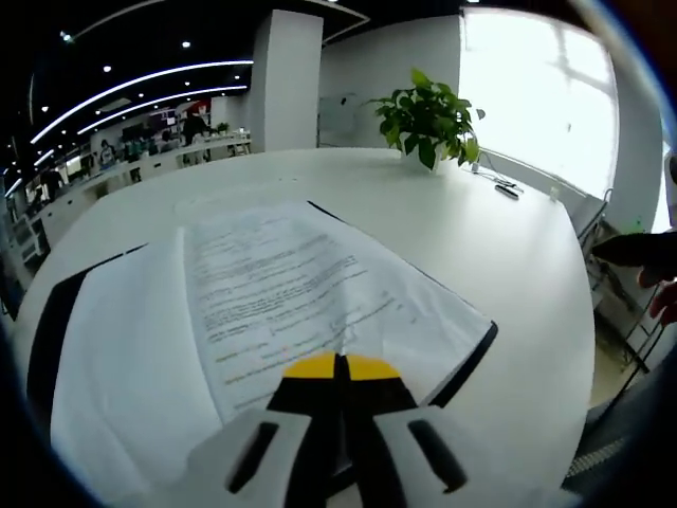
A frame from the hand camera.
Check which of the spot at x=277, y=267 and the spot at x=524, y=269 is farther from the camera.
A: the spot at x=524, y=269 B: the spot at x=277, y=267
A
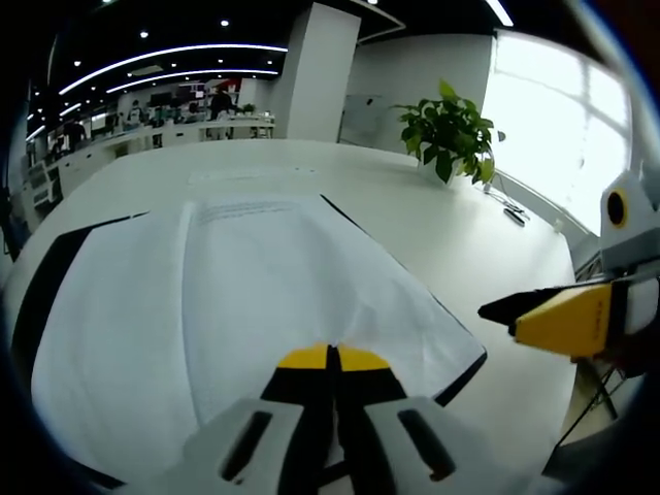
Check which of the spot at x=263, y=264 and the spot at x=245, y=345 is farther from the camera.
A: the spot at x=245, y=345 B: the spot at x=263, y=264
B
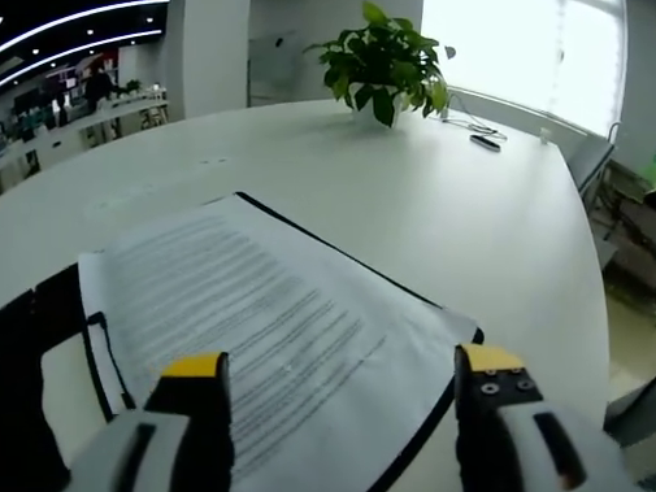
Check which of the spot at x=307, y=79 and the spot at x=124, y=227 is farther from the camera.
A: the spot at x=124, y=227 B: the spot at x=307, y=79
B
